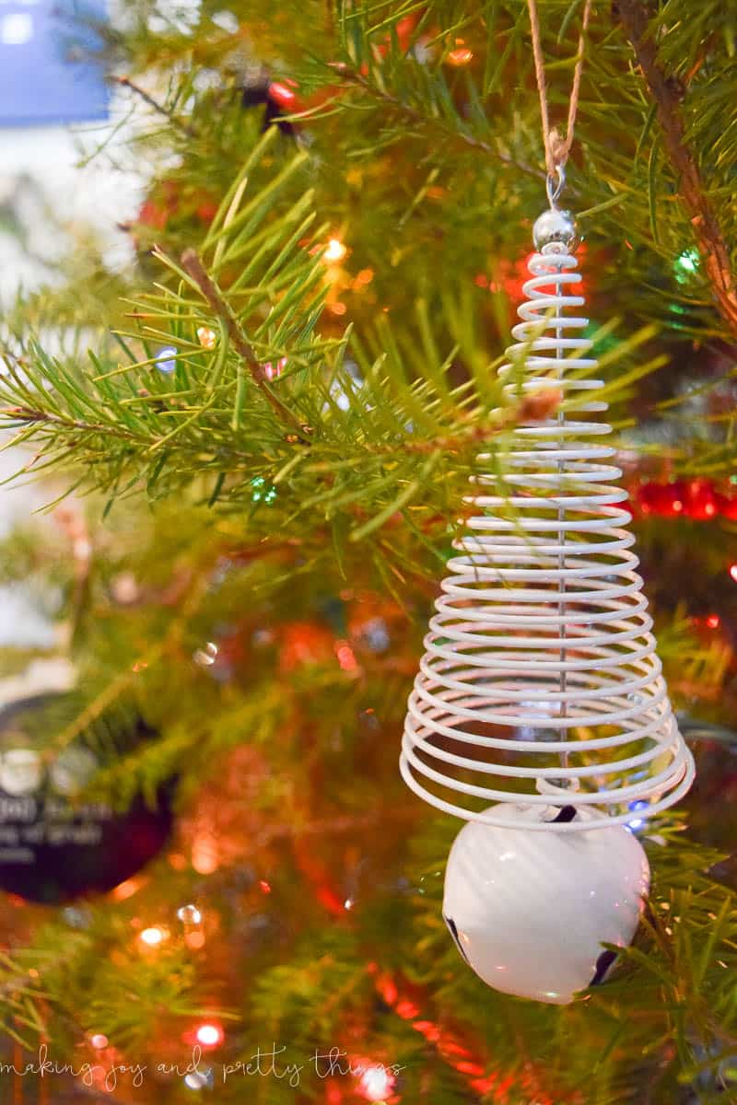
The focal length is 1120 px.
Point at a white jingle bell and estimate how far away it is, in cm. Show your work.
Position in the image: (543, 901)
Edges: (445, 921), (649, 880)
Size in pixels = sqrt((649 - 445)^2 + (921 - 880)^2) = 208 px
True size ≈ 3.7 cm
Depth = focal length * true size / size in pixels = 1120 * 3.7 / 208 = 19.9 cm
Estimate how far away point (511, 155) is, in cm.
25.6
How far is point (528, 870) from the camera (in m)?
0.20
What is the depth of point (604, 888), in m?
0.20
